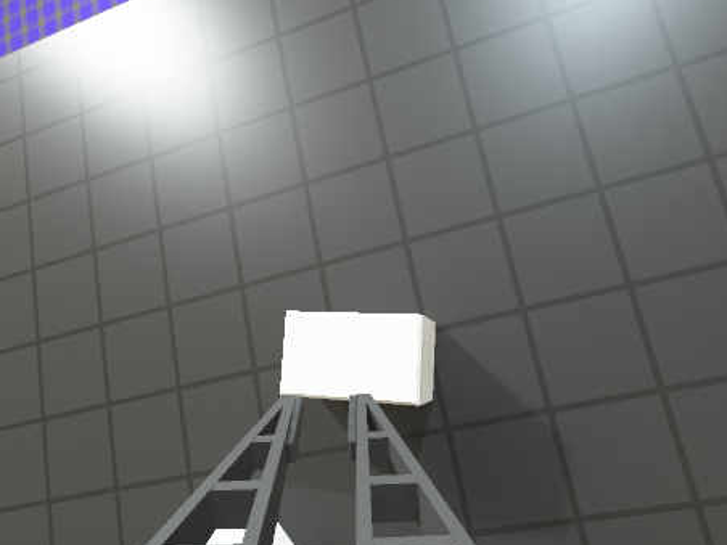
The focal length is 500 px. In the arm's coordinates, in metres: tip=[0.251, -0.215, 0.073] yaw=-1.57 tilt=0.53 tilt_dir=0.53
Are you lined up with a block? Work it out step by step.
Block: pixel (359, 356)
Going straight down, the gripper lands at: (352, 398)
Offset right in the image ≈ 0.003 m
Offset up in the image ≈ 0.014 m
Image right, in the arm's axes = (cos(yaw), sin(yaw)) = (cos(-1.57), sin(-1.57)) = (0.001, -1.000)
Image up, in the arm's axes = (-sin(yaw), cos(yaw)) = (1.000, 0.001)
Move = offset right × image right + offset up × image up = 0.003 × (0.001, -1.000) + 0.014 × (1.000, 0.001) = (0.014, -0.003) m
New position = tip + move = (0.251, -0.215) + (0.014, -0.003) = (0.265, -0.218) m
Distance to move = √(0.014² + (-0.003)²) = 0.014 m
Lined up (within 0.02 m)? 0.014 < 0.02, so yes
